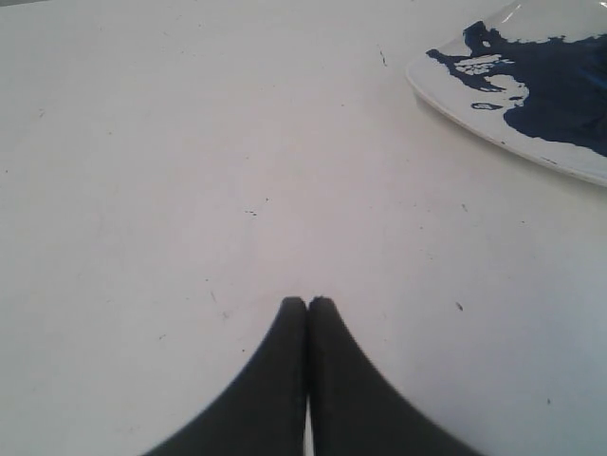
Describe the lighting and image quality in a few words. Soft, dim light; slightly hazy, low contrast.
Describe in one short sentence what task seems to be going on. The gripper is over a mostly empty surface and isn't holding anything visible, so the task is unclear.
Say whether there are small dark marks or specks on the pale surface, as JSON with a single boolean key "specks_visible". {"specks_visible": true}
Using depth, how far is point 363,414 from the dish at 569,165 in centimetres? The distance is about 28.5 cm.
